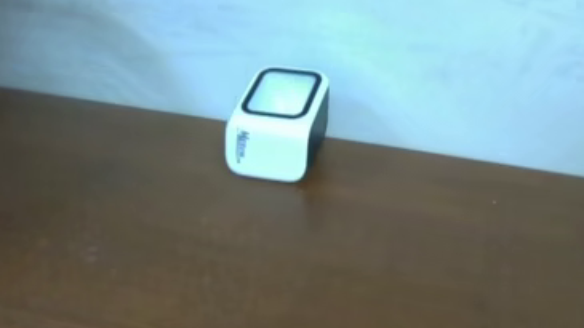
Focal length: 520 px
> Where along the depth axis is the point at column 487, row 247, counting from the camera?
0.441 m
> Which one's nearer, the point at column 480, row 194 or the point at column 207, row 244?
The point at column 207, row 244
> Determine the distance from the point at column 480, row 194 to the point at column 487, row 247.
0.102 m
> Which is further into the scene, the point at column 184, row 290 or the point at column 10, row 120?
The point at column 10, row 120
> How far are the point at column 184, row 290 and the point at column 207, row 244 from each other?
0.062 m
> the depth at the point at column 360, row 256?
0.435 m
